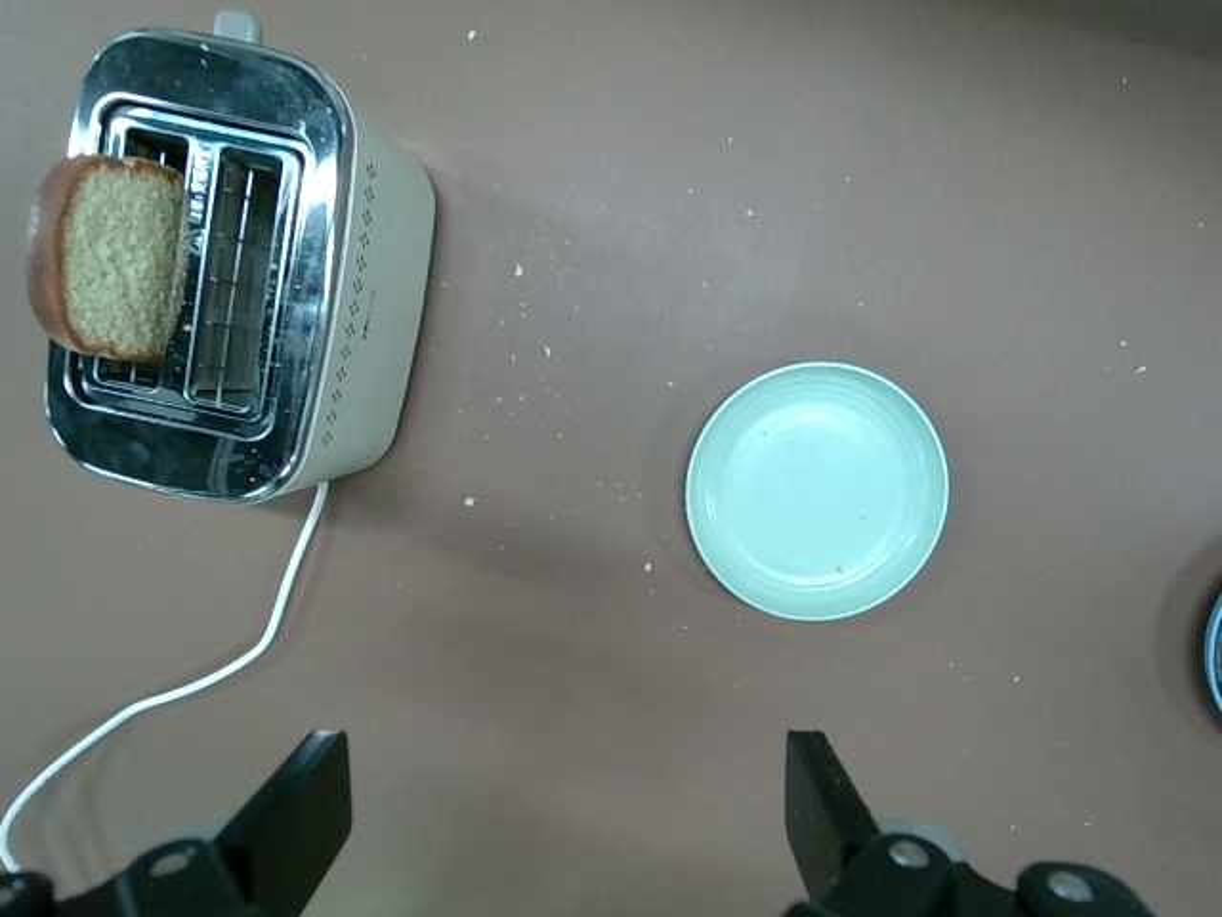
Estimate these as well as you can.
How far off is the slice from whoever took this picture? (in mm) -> It's about 372 mm away.
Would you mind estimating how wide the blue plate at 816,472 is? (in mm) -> 199 mm or so.
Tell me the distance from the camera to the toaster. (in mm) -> Maybe 406 mm.
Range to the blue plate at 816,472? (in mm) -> 573 mm.
